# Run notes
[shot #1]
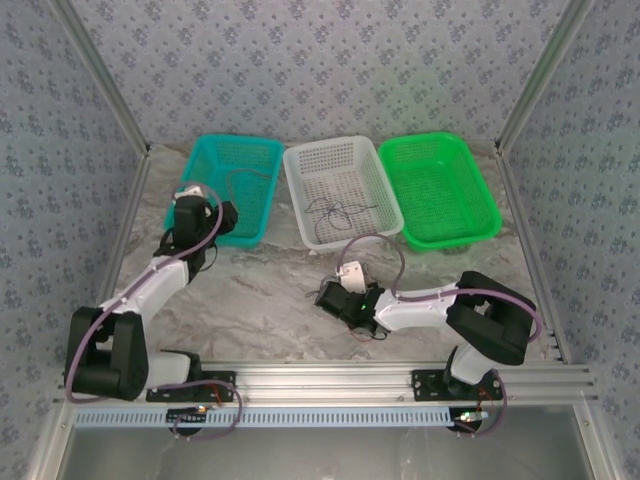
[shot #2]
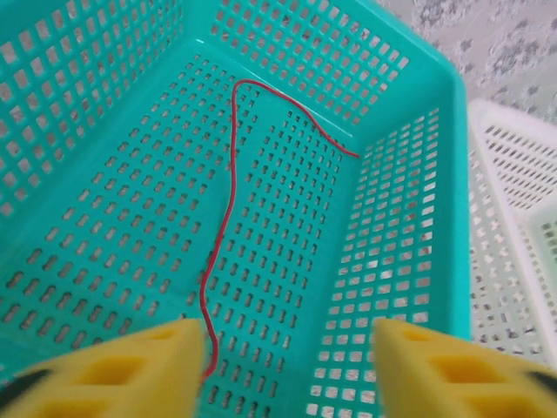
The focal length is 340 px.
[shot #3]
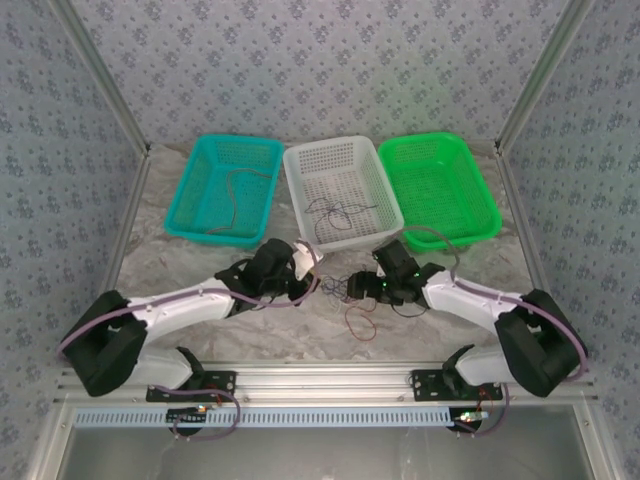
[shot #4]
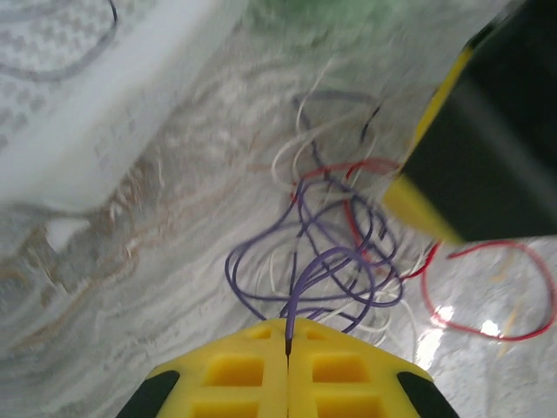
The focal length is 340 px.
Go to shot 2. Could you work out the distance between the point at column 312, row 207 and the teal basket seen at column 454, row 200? 4.5 inches.
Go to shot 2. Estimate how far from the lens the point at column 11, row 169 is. 6.8 inches.
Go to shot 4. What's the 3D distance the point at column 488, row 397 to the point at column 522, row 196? 5.0 inches.
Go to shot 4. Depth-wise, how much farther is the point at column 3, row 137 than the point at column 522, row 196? 3.3 inches.
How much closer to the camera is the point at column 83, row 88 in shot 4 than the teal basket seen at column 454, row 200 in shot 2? 4.7 inches.
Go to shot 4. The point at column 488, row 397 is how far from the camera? 6.9 inches.
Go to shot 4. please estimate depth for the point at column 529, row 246 8.3 inches.
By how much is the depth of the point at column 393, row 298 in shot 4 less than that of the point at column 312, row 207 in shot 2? 4.1 inches.
